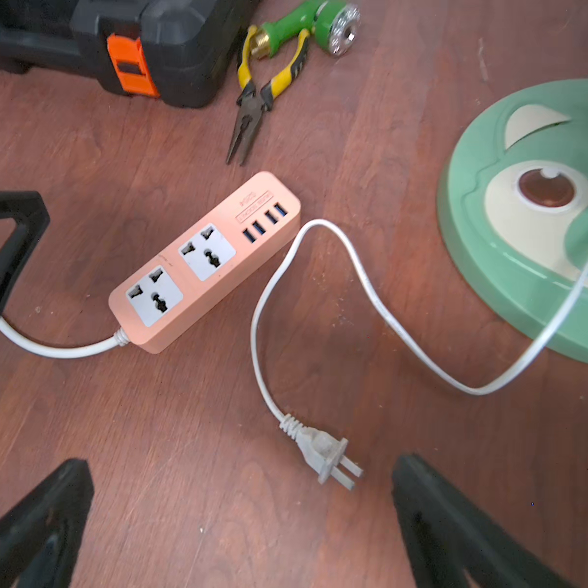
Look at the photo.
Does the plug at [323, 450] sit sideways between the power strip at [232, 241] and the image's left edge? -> no
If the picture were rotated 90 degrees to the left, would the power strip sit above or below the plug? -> below
